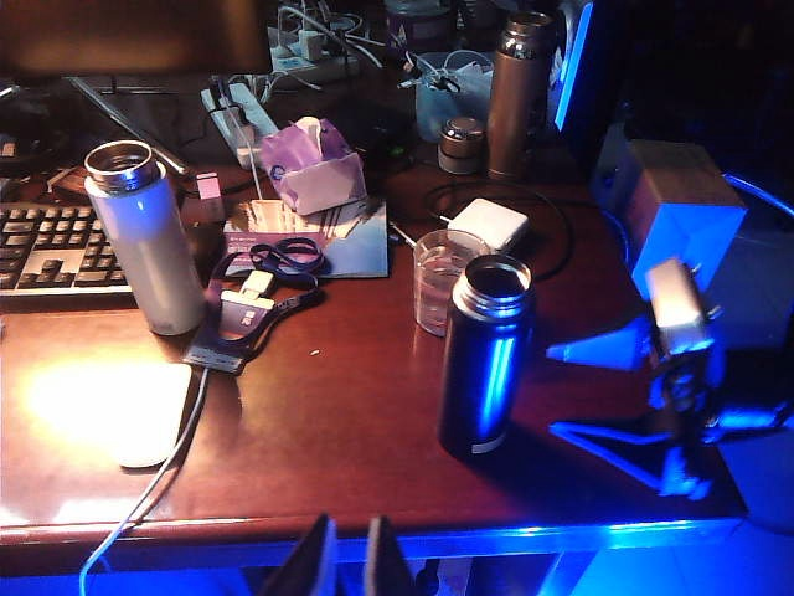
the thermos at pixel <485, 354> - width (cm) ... 6
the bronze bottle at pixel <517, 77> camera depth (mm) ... 738
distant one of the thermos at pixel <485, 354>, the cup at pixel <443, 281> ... cup
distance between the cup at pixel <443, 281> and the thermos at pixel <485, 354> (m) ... 0.17
